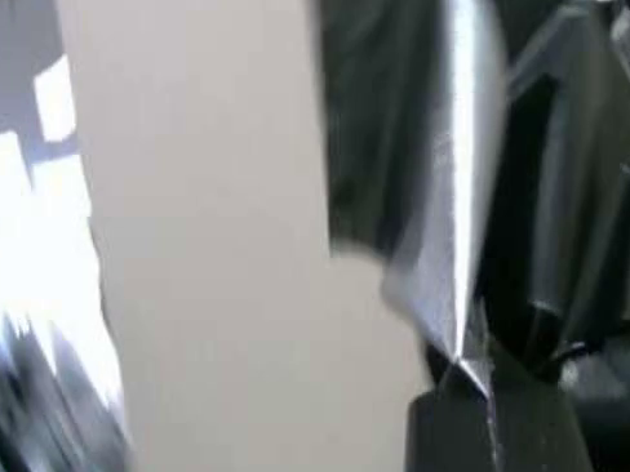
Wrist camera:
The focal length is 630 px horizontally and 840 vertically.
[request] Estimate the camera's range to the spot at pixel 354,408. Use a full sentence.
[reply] The camera depth at the spot at pixel 354,408 is 45 cm.
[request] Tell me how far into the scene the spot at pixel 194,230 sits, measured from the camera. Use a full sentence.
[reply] The camera sees the spot at pixel 194,230 at a depth of 58 cm.
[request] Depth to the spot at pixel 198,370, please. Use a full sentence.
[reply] The camera depth at the spot at pixel 198,370 is 59 cm.
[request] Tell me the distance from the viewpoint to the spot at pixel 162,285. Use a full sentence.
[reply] From where the picture was taken, the spot at pixel 162,285 is about 62 cm away.
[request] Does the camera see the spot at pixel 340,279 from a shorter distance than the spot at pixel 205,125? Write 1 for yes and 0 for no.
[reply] 1
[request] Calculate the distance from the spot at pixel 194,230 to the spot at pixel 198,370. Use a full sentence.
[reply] Going straight from the spot at pixel 194,230 to the spot at pixel 198,370 covers 10 cm.
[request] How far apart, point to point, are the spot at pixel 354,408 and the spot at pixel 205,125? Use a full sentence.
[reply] Measured point to point, the spot at pixel 354,408 and the spot at pixel 205,125 are 23 cm apart.
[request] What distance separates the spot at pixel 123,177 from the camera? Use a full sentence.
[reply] In camera coordinates, the spot at pixel 123,177 has a depth of 67 cm.
